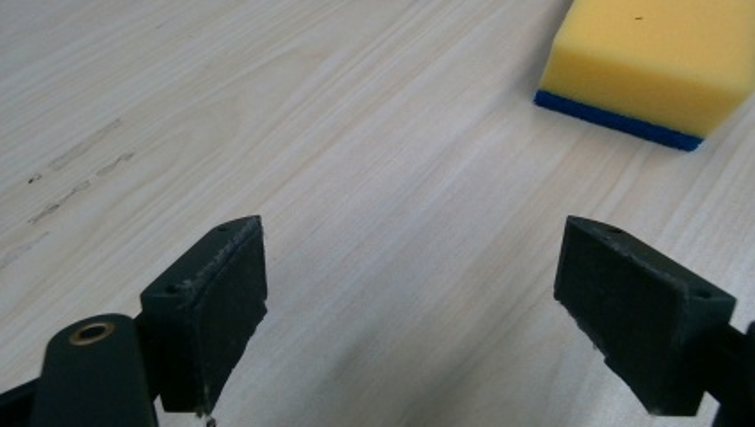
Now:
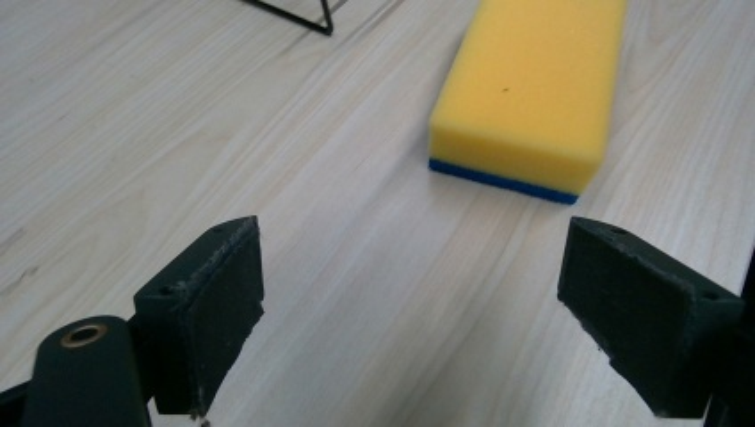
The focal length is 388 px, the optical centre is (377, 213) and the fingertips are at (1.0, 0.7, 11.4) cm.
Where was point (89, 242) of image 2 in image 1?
[183, 137]
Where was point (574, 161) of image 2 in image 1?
[715, 91]
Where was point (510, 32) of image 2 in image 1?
out of view
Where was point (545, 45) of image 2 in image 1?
out of view
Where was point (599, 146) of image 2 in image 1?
[748, 77]
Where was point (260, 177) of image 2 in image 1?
[356, 95]
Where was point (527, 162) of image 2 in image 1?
[655, 95]
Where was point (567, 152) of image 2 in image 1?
[709, 80]
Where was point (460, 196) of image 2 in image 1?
[564, 134]
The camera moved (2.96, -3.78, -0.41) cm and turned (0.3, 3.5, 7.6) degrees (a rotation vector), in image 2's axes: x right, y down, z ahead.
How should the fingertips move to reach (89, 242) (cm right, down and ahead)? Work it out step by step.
Match in image 1: (183, 137)
Lens distortion: small
Without the rotation = (183, 137) rotated by (-0.3, -3.5, -7.6) degrees = (144, 165)
Shift in y = 165 - 242 = -77 px
Pixels from centre = 165 - 213 = -48 px
Depth = (focal length * move down - pixels from centre * move ahead) / shift = (388 * (-3.78) - (-48) * (-0.41)) / (-77) = (-1466.64 - 19.68) / (-77) = -1486.32 / (-77) = 19.3 cm
Right of the camera: about -14.5 cm
Down from the camera: about 1.5 cm
Offset = (right, down, depth) - fingertips = (-14.5, 1.5, 19.3) - (1.0, 0.7, 11.4) = (-15.5, 0.8, 7.9) cm
Is that point where the fingertips would close? no
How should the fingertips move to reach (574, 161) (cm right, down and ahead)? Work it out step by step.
Match in image 1: (715, 91)
Lens distortion: small
Without the rotation = (715, 91) rotated by (-0.3, -3.5, -7.6) degrees = (657, 59)
Shift in y = 59 - 161 = -102 px
Pixels from centre = 59 - 213 = -154 px
Depth = (focal length * move down - pixels from centre * move ahead) / shift = (388 * (-3.78) - (-154) * (-0.41)) / (-102) = (-1466.64 - 63.14) / (-102) = -1529.78 / (-102) = 15.0 cm
Right of the camera = (x - centre x) * depth / focal length = (574 - 377) * 15.0 / 388 = 7.6 cm
Down from the camera = (y - centre y) * depth / focal length = (161 - 213) * 15.0 / 388 = -2.0 cm
Offset = (right, down, depth) - fingertips = (7.6, -2.0, 15.0) - (1.0, 0.7, 11.4) = (6.6, -2.7, 3.6) cm
Is that point where the fingertips would close? no
